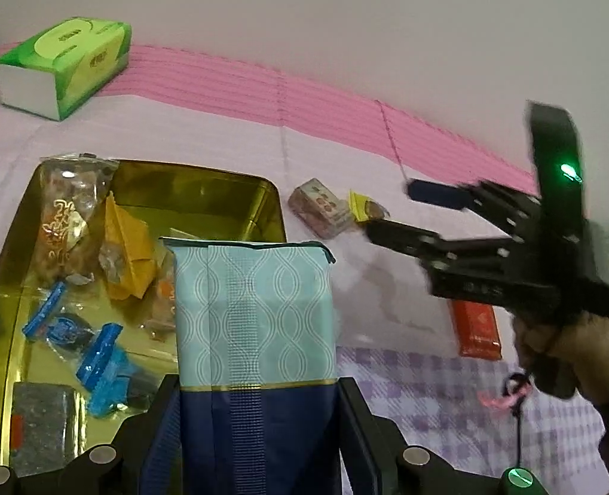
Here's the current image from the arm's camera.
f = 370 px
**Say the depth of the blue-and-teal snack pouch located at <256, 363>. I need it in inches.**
4.2 in

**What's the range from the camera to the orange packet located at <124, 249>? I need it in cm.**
19.9 cm

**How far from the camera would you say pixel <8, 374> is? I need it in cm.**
15.6 cm

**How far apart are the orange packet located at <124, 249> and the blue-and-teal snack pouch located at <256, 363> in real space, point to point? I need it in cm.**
13.6 cm

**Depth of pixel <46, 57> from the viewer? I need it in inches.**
9.8 in

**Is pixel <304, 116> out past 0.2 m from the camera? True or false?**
true

